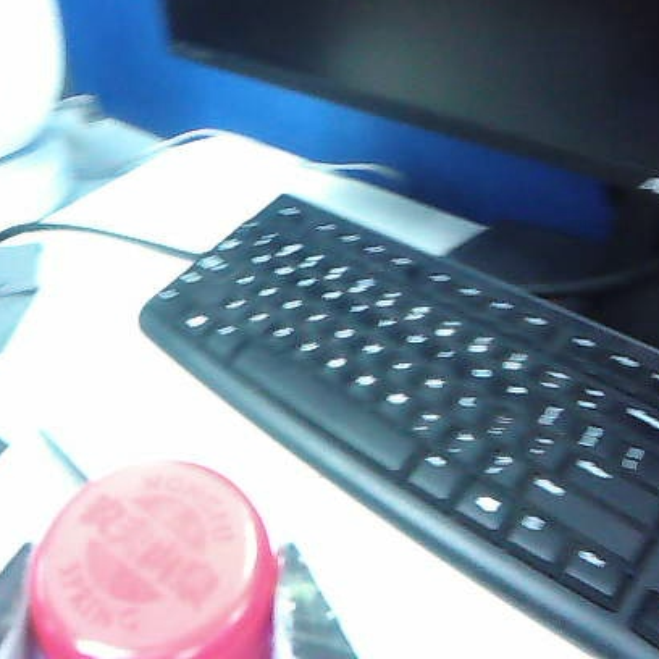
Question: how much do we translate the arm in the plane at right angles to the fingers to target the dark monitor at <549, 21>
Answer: right: 13.4 cm, up: 1.1 cm

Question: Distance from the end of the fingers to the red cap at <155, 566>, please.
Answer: 0.4 cm

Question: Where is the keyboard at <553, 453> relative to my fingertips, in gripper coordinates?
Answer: right: 15.4 cm, down: 16.6 cm, forward: 18.4 cm

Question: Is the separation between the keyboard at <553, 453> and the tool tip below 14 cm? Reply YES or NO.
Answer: NO

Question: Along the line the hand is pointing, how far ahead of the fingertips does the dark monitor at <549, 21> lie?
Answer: 24.7 cm

